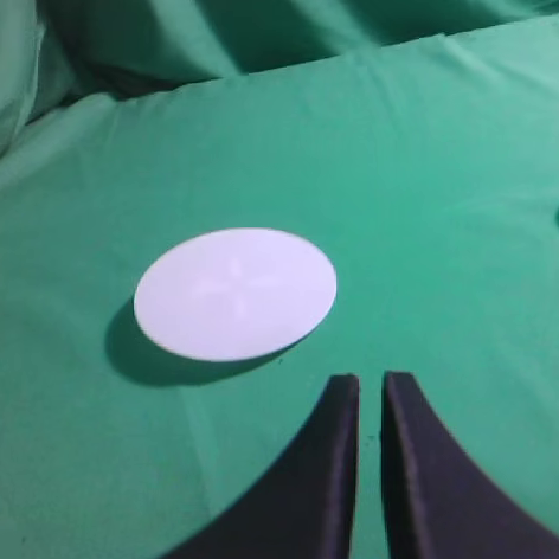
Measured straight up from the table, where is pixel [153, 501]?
roughly 0.0 cm
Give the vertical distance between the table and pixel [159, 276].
roughly 1.5 cm
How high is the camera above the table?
roughly 22.5 cm
